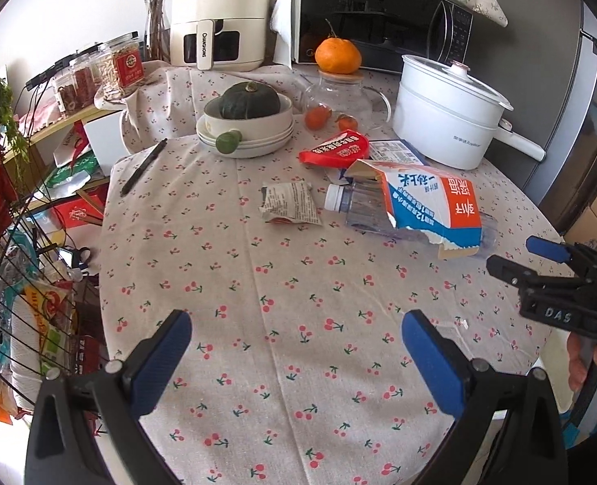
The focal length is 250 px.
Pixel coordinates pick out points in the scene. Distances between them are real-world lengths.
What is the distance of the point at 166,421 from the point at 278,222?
239 mm

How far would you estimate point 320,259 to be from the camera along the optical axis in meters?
0.270

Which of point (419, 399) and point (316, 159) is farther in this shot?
point (316, 159)

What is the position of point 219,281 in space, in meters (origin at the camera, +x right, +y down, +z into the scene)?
(-0.079, 0.039, 0.243)

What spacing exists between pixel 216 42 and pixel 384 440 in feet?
2.242

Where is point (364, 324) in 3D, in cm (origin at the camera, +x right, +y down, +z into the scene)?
(6.3, 7.8, 22.5)

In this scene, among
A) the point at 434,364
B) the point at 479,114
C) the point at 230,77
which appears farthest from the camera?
the point at 230,77

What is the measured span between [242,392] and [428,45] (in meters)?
0.731

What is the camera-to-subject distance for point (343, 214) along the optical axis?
1.040 feet

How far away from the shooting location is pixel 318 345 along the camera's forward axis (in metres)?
0.209

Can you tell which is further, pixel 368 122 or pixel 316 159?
pixel 368 122

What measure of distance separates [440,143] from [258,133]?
0.314 meters

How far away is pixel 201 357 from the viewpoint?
7.39 inches

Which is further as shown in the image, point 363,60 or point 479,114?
point 363,60

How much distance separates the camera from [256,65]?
0.485 meters

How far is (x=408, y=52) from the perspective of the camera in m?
0.413

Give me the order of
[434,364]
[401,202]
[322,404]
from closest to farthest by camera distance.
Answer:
[434,364] < [322,404] < [401,202]

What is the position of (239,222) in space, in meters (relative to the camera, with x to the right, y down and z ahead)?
(-0.072, -0.024, 0.297)

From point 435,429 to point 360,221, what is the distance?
23.7 centimetres

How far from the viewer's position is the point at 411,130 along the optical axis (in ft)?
1.321

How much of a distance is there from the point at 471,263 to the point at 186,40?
2.231 ft

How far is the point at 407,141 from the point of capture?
0.423 metres

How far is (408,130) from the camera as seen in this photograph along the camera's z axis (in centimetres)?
40.8
